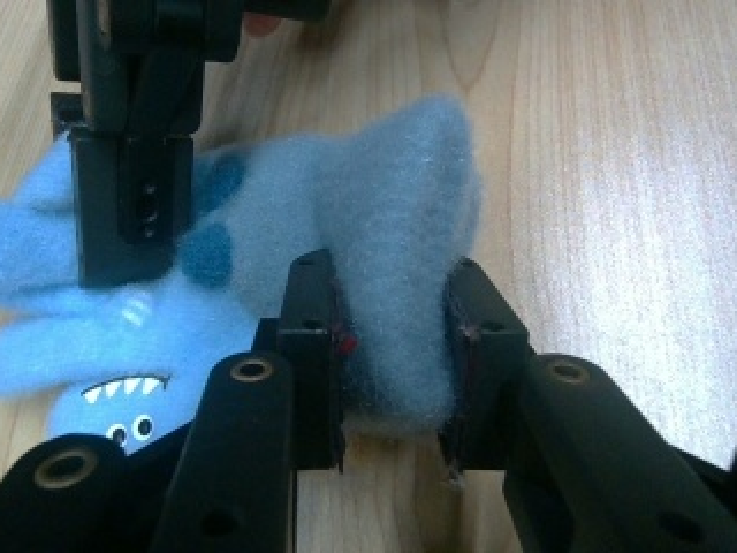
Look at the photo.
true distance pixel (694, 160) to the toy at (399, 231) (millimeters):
80
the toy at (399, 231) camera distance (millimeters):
88
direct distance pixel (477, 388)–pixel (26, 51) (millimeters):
213
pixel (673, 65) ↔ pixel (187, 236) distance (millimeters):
127
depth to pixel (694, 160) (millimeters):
121
